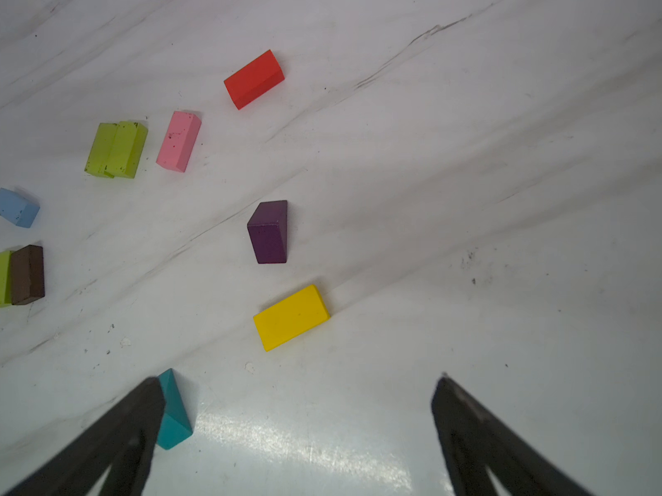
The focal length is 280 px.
Estimate the true distance between point x=352, y=275 and point x=593, y=441.
(1) 11.3 cm (2) 18.5 cm
Answer: 2
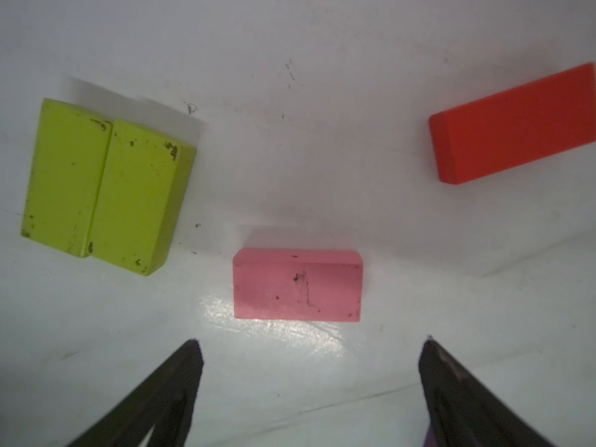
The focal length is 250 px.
Estimate the true distance between point x=462, y=92 and point x=92, y=185.
(1) 35.9 cm (2) 3.9 cm (3) 8.2 cm (4) 17.2 cm
Answer: 4
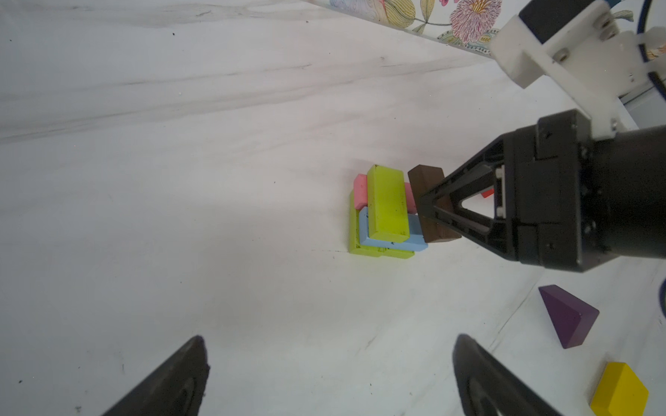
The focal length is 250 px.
Estimate the true distance between point x=414, y=344 and point x=453, y=377.
(1) 4.2 cm (2) 7.1 cm (3) 2.5 cm
Answer: 1
